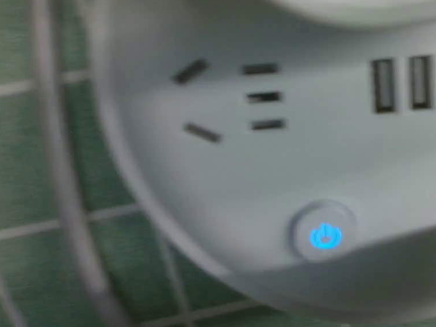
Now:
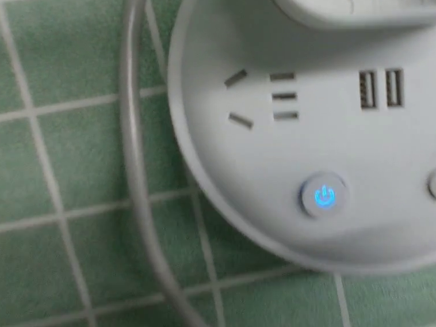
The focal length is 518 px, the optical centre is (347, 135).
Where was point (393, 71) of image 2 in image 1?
[420, 57]
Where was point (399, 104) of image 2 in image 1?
[428, 105]
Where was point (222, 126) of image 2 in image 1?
[174, 139]
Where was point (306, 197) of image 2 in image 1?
[299, 237]
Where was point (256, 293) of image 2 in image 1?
[237, 326]
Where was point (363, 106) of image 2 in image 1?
[377, 109]
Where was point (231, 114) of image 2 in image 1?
[187, 124]
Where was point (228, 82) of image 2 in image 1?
[180, 77]
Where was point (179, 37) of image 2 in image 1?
[103, 11]
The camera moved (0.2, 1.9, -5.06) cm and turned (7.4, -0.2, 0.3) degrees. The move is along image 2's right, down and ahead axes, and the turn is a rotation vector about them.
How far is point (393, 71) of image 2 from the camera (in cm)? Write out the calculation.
Same point in image 1: (420, 57)
Lens distortion: small
Without the rotation = (420, 57) rotated by (-7.4, 0.2, -0.3) degrees = (421, 124)
Parallax in y = 124 - 71 = 53 px
Pixels from centre = 124 - 135 = -11 px
Depth = (focal length * move down - pixels from centre * move ahead) / parallax = (518 * 1.9 - (-11) * (-5.06)) / 53 = (984.2 - 55.66) / 53 = 928.54 / 53 = 17.5 cm
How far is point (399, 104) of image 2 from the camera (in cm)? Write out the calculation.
Same point in image 1: (428, 105)
Lens distortion: small
Without the rotation = (428, 105) rotated by (-7.4, 0.2, -0.3) degrees = (430, 172)
Parallax in y = 172 - 104 = 68 px
Pixels from centre = 172 - 135 = 37 px
Depth = (focal length * move down - pixels from centre * move ahead) / parallax = (518 * 1.9 - 37 * (-5.06)) / 68 = (984.2 - (-187.22)) / 68 = 1171.42 / 68 = 17.2 cm
